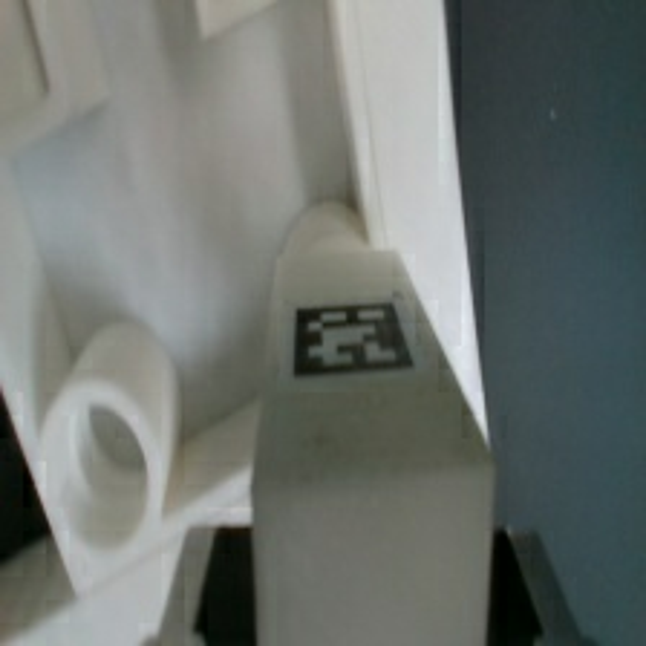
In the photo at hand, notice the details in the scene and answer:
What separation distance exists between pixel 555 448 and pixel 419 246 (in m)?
0.087

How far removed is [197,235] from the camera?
0.141 meters

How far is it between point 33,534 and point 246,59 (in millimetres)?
117

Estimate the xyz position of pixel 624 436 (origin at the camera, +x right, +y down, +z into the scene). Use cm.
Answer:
(11.2, 2.5, 17.2)

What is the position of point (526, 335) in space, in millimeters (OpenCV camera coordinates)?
(70, 4, 160)

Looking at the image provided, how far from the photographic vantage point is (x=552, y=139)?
14.8cm

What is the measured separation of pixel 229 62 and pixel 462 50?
70mm

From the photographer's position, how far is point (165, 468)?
0.430 ft

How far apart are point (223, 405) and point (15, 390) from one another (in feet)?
0.188

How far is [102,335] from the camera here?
0.458 feet

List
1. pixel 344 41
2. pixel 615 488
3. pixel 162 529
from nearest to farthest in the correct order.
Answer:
1. pixel 344 41
2. pixel 162 529
3. pixel 615 488

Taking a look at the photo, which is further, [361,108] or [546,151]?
[546,151]

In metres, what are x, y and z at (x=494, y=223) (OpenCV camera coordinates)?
(0.055, -0.018, 0.151)

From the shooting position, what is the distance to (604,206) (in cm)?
15.4

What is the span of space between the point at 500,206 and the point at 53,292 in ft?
0.466

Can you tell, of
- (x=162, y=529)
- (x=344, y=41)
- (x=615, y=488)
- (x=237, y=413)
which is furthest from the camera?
(x=615, y=488)

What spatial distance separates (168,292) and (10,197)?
0.148 feet

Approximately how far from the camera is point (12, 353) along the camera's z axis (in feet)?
0.394

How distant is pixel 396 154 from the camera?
11.5cm

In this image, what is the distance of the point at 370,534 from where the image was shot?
60mm

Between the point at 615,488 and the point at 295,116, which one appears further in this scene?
the point at 615,488

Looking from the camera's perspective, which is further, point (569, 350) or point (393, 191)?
point (569, 350)

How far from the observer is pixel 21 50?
4.38 inches
